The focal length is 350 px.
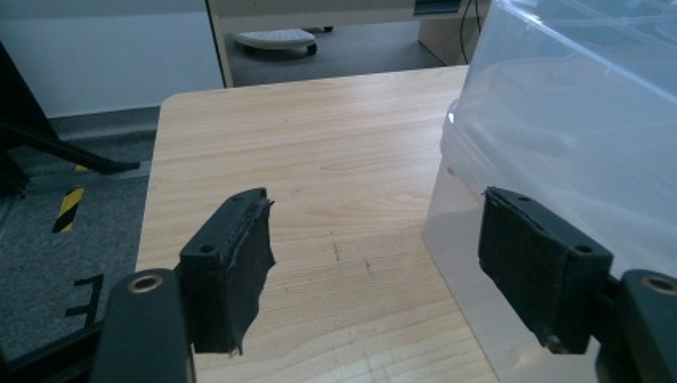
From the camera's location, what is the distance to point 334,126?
1.307 ft

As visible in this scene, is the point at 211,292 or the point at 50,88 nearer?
the point at 211,292

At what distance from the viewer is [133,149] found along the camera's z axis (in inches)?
50.59

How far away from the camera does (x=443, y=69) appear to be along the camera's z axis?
51.6 centimetres

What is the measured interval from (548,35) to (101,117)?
61.66 inches

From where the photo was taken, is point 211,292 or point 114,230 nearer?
point 211,292

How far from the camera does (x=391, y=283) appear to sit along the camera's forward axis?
0.258 meters

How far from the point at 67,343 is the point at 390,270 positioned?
0.226 m

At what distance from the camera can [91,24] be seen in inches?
43.95

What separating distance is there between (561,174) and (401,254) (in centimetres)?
14.7

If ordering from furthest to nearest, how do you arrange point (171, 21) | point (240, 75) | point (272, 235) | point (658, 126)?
point (240, 75)
point (171, 21)
point (272, 235)
point (658, 126)

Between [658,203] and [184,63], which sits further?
[184,63]

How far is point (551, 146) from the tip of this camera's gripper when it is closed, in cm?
9.5

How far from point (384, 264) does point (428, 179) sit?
0.113m

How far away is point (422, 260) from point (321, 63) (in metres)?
1.715

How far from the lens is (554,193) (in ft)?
0.498

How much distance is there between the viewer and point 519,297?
0.273ft

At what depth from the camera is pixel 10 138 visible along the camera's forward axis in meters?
0.990

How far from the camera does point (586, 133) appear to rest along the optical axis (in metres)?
0.136

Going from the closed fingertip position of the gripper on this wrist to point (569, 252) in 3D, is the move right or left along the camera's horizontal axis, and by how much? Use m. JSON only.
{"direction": "right", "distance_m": 0.036}

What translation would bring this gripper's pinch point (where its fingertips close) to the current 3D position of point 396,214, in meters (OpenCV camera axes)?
(0.041, 0.013, 0.193)

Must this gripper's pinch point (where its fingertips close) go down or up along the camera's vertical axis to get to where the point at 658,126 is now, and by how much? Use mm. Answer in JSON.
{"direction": "up", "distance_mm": 29}

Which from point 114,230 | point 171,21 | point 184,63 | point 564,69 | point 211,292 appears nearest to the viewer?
point 211,292

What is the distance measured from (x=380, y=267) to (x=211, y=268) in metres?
0.213

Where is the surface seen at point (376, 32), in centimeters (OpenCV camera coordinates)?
(22.7, -98.0, 213.6)

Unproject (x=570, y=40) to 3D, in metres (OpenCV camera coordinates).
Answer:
(0.092, -0.060, 0.137)

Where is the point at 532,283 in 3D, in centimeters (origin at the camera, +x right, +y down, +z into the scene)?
(4.4, 2.1, 7.8)
